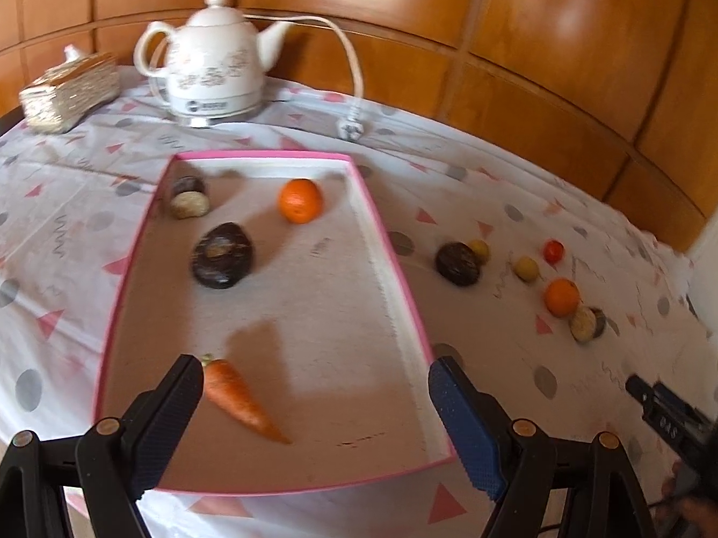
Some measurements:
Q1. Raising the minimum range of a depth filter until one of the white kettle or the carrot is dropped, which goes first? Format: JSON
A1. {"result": "the carrot"}

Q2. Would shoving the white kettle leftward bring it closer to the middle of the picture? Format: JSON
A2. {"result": "no"}

